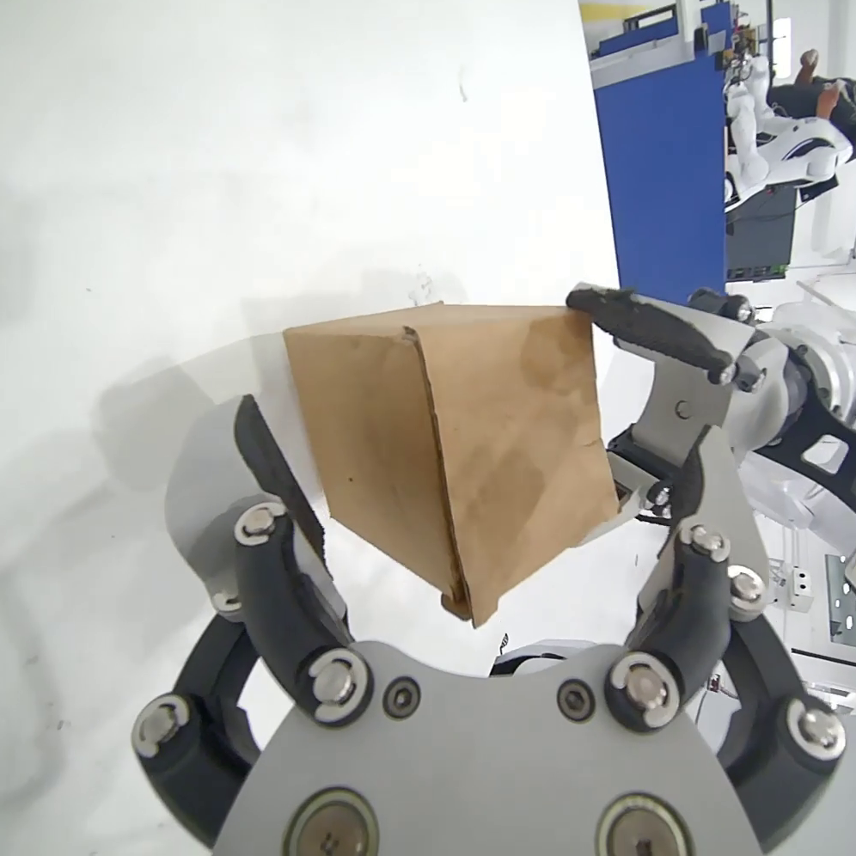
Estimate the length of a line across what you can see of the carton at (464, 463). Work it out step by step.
True size ≈ 11.4 cm
Edge pixels: (323, 487), (602, 441)
Size in pixels = √((602 - 323)² + (487 - 441)²) = 283 px
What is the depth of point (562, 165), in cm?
39.2
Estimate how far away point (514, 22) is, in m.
0.299
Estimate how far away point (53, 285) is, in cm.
10.3
